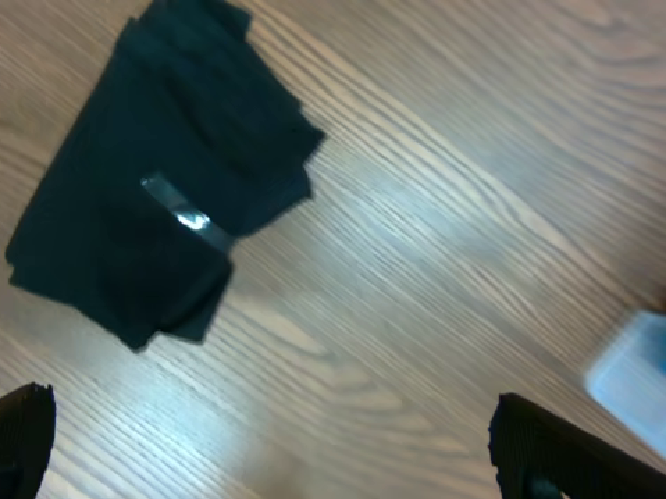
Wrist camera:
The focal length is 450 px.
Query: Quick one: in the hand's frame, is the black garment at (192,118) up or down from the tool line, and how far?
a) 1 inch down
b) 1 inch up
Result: b
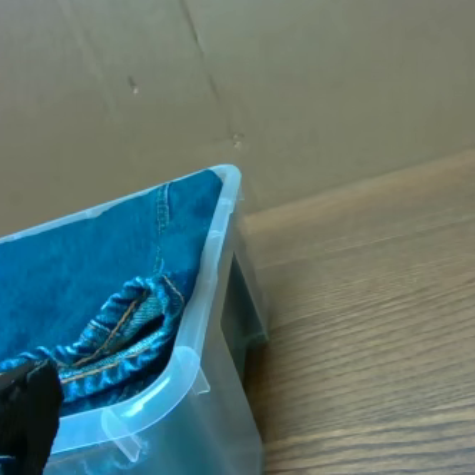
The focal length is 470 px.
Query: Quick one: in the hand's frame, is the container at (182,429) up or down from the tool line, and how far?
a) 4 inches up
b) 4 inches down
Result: b
